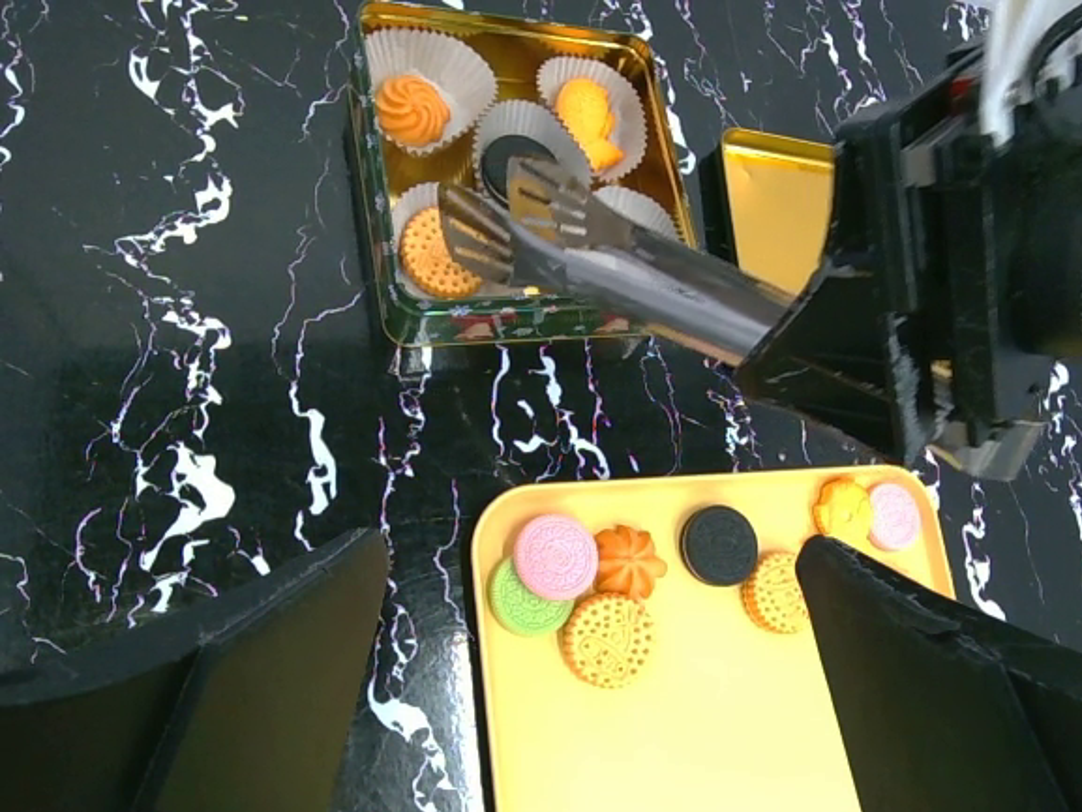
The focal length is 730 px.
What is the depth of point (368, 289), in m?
0.387
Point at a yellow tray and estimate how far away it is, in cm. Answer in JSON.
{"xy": [694, 782], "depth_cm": 38.3}
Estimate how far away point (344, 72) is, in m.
0.412
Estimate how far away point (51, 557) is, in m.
0.306
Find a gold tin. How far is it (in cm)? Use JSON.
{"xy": [514, 45], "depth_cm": 41.5}
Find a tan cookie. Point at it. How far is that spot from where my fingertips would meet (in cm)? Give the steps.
Where the fingertips would meet: pixel (593, 552), depth ≈ 14.9 cm
Tan cookie: pixel (610, 627), depth ≈ 37.3 cm
Forward = object depth - fingertip depth = 37.3 - 14.9 = 22.4 cm
Right of the fingertips ≈ 0.6 cm
Down from the fingertips ≈ 6.8 cm
Distance = √(forward² + right² + down²) = √(22.4² + 0.6² + 6.8²) = 23.4 cm
